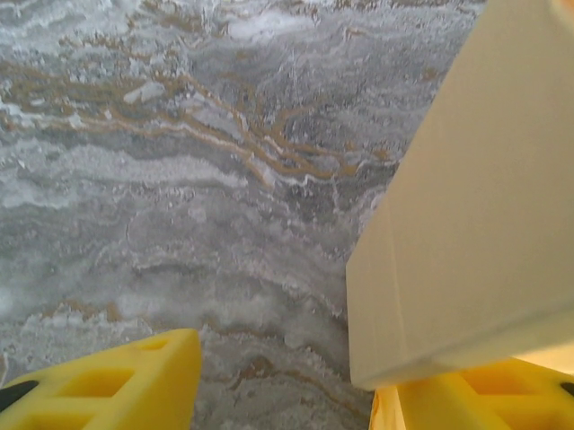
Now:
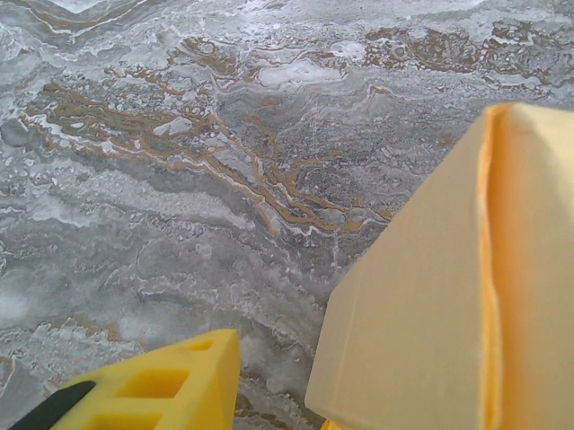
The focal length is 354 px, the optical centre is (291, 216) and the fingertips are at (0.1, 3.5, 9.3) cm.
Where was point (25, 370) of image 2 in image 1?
[20, 366]
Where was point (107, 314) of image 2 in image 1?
[102, 294]
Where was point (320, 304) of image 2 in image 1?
[328, 252]
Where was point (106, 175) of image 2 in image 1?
[78, 150]
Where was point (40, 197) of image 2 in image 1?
[9, 183]
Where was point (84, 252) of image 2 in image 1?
[67, 234]
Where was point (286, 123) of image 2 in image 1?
[264, 75]
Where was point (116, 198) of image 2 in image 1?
[93, 173]
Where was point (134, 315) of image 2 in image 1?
[132, 291]
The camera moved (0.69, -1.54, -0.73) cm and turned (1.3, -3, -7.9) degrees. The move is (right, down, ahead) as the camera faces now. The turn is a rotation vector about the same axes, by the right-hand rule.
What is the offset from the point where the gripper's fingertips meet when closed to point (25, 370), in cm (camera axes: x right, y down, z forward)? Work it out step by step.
Match in image 1: (20, 366)
Lens distortion: small
Without the rotation = (20, 366) rotated by (-1.3, 3, 7.9) degrees = (28, 333)
Shift in y = 333 - 370 = -37 px
Pixels from centre = 333 - 216 = 117 px
Depth = (focal length * move down - pixels from centre * move ahead) / shift = (354 * (-1.54) - 117 * (-0.73)) / (-37) = (-545.16 - (-85.41)) / (-37) = -459.75 / (-37) = 12.4 cm
Right of the camera ~ -9.5 cm
Down from the camera ~ 5.5 cm
From the fingertips = (right, down, depth) - fingertips = (-9.5, 5.5, 12.4) - (0.1, 3.5, 9.3) = (-9.6, 2.0, 3.1) cm
Between the fingers? no
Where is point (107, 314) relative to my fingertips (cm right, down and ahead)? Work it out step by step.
Match in image 1: (102, 294)
Lens distortion: small
Without the rotation = (102, 294) rotated by (-1.3, 3, 7.9) degrees = (115, 275)
Shift in y = 275 - 314 = -39 px
Pixels from centre = 275 - 216 = 59 px
Depth = (focal length * move down - pixels from centre * move ahead) / shift = (354 * (-1.54) - 59 * (-0.73)) / (-39) = (-545.16 - (-43.07)) / (-39) = -502.09 / (-39) = 12.9 cm
Right of the camera = (x - centre x) * depth / focal length = (107 - 291) * 12.9 / 354 = -6.7 cm
Down from the camera = (y - centre y) * depth / focal length = (314 - 216) * 12.9 / 354 = 3.6 cm
From the fingertips = (right, down, depth) - fingertips = (-6.7, 3.6, 12.9) - (0.1, 3.5, 9.3) = (-6.8, 0.1, 3.6) cm
Between the fingers? no
